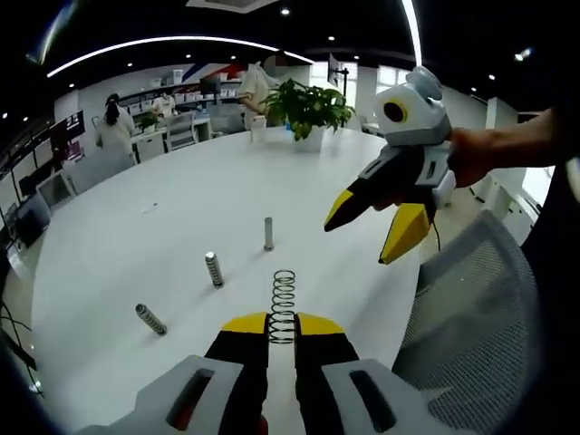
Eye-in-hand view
the spot at pixel <331, 274> distance to camera	27 centimetres
the spot at pixel <405, 229> z-depth	11 centimetres
more distant of the spot at pixel <364, 72> / the spot at pixel <191, 178>	the spot at pixel <364, 72>
